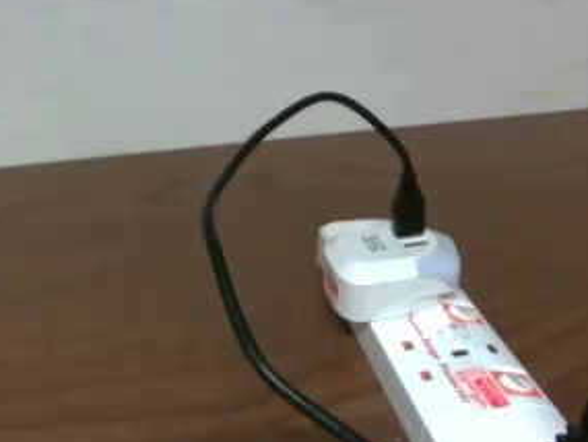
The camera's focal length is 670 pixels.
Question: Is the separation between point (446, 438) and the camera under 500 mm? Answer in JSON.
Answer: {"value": true}

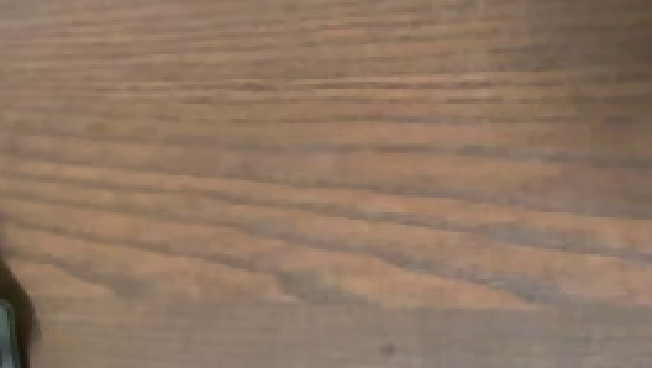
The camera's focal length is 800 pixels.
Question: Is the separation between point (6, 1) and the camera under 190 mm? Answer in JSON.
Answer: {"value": false}

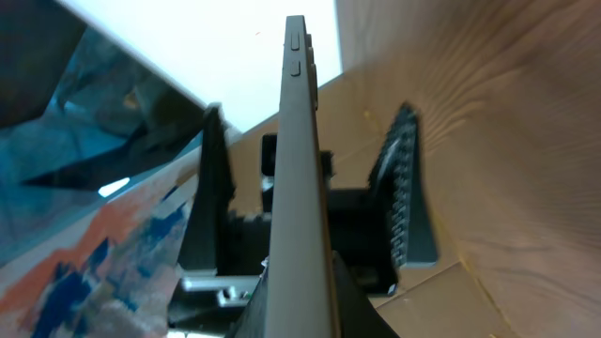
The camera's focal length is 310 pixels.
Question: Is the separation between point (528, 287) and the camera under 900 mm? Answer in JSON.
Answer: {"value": true}

